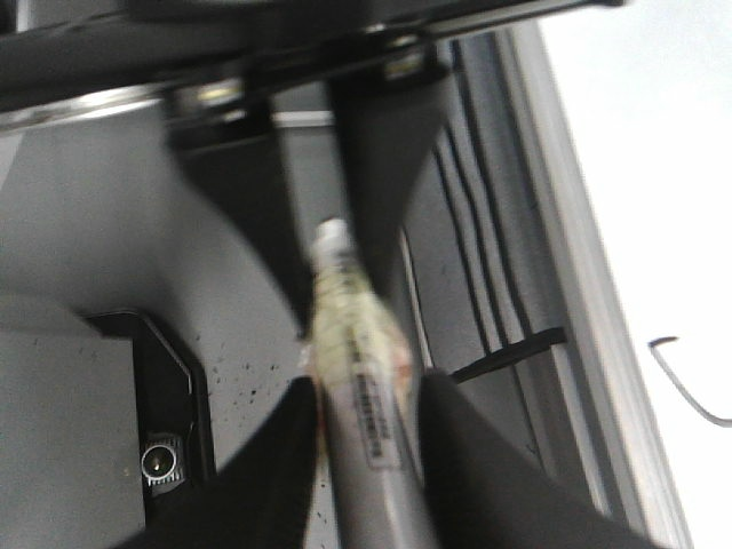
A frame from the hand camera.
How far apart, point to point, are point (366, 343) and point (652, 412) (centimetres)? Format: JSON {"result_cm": 22.2}
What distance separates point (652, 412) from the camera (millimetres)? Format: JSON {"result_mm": 278}
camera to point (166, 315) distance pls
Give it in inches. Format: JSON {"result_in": 42.7}
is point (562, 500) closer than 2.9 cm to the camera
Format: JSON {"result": false}
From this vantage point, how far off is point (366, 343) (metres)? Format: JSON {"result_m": 0.115}
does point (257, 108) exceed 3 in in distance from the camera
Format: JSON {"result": true}
